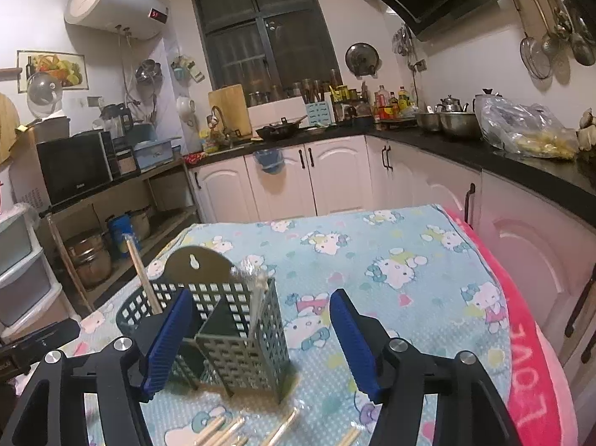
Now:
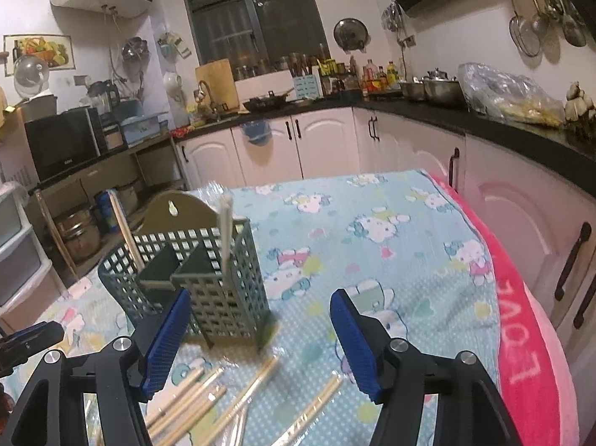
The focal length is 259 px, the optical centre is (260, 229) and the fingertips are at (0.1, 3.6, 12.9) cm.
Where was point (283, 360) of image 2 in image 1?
[304, 413]
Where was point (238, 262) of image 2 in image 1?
[261, 315]
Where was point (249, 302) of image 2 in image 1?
[270, 353]
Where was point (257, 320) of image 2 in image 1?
[278, 372]
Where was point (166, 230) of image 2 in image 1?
[186, 282]
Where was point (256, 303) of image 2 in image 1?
[278, 356]
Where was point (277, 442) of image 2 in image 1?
out of view
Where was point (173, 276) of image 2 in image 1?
[197, 336]
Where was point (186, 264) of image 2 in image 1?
[209, 320]
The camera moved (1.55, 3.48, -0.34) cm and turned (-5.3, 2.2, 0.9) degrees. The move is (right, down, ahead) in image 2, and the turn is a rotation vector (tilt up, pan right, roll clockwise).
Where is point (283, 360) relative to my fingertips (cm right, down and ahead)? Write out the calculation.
In image 1: (304, 413)
Lens distortion: too large to triangulate
Depth by eye: about 23.4 cm
Right of the camera: about 2.3 cm
Down from the camera: about 13.2 cm
Offset = (right, down, depth) - fingertips = (2.3, 13.2, 23.4) - (0.1, 3.6, 12.9) = (2.2, 9.6, 10.5) cm
Between the fingers? no
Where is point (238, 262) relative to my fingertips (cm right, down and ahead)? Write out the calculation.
In image 1: (261, 315)
Lens distortion: too large to triangulate
Depth by eye: about 22.6 cm
Right of the camera = (x - centre x) * depth / focal length = (238 - 260) * 22.6 / 259 = -1.9 cm
Down from the camera = (y - centre y) * depth / focal length = (262 - 229) * 22.6 / 259 = 2.9 cm
Offset = (right, down, depth) - fingertips = (-1.9, 2.9, 22.6) - (0.1, 3.6, 12.9) = (-2.0, -0.7, 9.7) cm
Between the fingers? no
